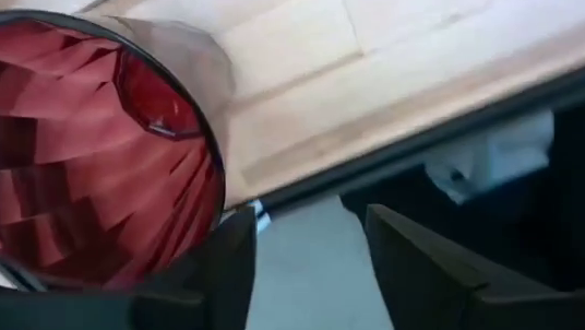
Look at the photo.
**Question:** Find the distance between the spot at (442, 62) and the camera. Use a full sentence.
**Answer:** The spot at (442, 62) is at a depth of 8 inches.

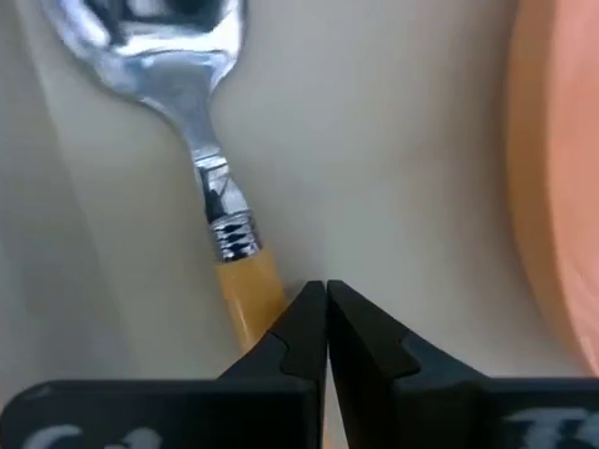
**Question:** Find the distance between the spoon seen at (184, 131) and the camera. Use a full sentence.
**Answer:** The spoon seen at (184, 131) is at a depth of 4 inches.

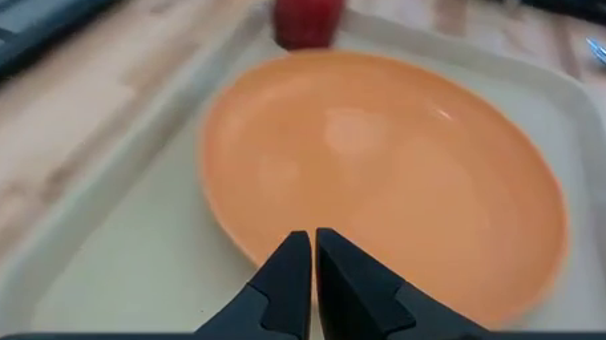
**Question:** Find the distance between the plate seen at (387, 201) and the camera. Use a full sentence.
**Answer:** The plate seen at (387, 201) is at a depth of 12 inches.

